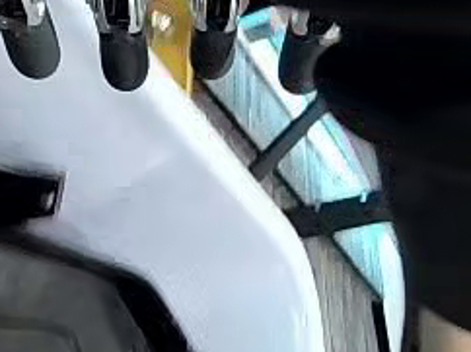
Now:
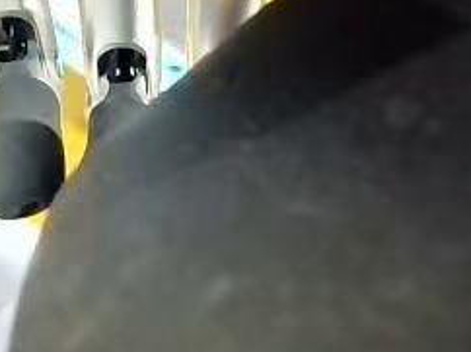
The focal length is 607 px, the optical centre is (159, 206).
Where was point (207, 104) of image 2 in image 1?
moved
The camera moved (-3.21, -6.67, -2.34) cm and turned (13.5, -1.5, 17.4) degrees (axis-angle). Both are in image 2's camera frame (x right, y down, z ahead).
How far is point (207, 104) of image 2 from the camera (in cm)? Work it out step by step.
Same point in image 1: it moved, so can't triangulate
Depth ~ 8.1 cm
